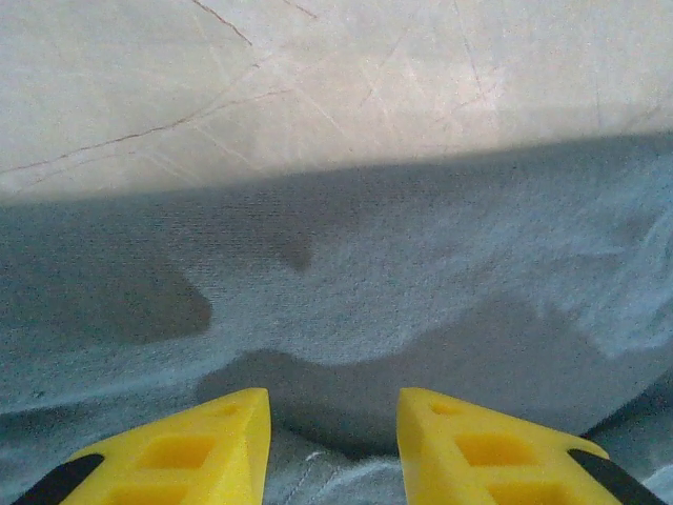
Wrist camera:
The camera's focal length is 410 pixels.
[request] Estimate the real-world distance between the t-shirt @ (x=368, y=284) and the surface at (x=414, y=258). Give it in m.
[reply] 0.016 m
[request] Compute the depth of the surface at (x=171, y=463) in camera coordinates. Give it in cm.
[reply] 7.2 cm
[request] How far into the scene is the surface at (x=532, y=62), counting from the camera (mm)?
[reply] 120 mm
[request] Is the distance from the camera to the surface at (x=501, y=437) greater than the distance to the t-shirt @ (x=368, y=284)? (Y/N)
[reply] N
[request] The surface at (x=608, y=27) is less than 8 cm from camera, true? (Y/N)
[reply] N
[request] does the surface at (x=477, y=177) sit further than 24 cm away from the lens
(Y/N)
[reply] N
